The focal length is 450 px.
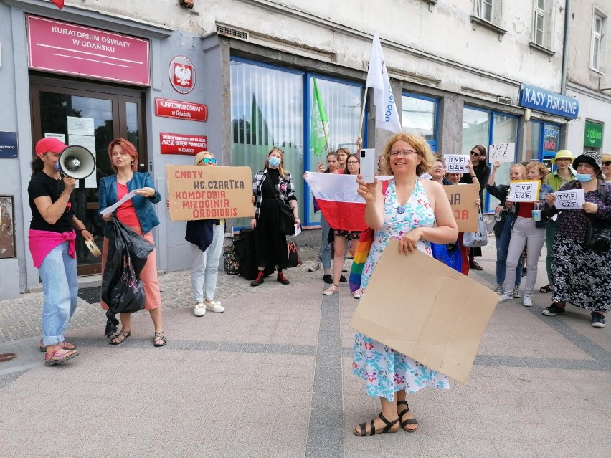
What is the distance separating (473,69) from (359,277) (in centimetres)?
1148

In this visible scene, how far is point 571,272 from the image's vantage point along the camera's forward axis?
534 cm

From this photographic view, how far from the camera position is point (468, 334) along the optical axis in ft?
8.42

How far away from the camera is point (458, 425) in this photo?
9.66ft

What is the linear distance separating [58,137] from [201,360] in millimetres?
4066

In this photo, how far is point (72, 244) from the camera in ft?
13.1

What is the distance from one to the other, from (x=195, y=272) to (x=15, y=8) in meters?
3.97

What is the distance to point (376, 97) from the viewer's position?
4793 mm

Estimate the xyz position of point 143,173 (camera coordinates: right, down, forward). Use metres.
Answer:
(-1.52, -0.52, 4.25)

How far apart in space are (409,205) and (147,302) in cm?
275

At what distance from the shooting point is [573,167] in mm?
5281

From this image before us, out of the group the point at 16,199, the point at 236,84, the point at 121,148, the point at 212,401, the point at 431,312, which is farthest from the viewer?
the point at 236,84

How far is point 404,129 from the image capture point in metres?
11.1

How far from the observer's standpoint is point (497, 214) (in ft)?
20.5

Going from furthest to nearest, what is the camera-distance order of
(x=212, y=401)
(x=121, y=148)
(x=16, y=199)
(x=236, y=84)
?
(x=236, y=84), (x=16, y=199), (x=121, y=148), (x=212, y=401)

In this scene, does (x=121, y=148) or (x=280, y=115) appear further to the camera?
(x=280, y=115)

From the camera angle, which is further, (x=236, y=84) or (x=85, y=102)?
(x=236, y=84)

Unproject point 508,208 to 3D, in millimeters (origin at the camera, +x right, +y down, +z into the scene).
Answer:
(2722, -279, 6086)

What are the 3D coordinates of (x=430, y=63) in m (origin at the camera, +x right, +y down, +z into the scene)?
(3.14, -4.16, 11.37)

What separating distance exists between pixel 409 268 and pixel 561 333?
3.28 metres

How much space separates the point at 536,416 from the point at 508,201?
3.51 m

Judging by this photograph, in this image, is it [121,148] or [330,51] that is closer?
[121,148]

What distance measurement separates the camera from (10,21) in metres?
5.57
